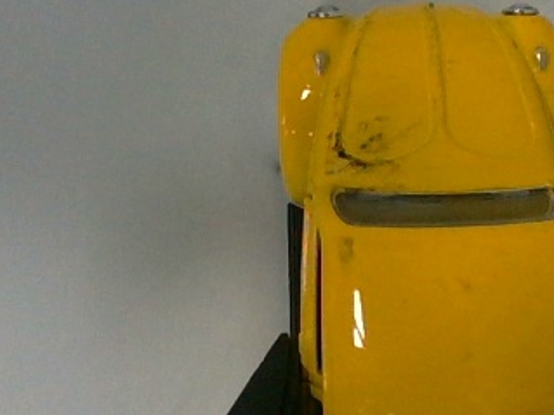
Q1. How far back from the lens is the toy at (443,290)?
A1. 80 mm.

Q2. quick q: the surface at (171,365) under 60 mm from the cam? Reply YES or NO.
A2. NO.

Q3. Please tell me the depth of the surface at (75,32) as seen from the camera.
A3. 126 mm.

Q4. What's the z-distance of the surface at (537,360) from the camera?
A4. 78 mm.

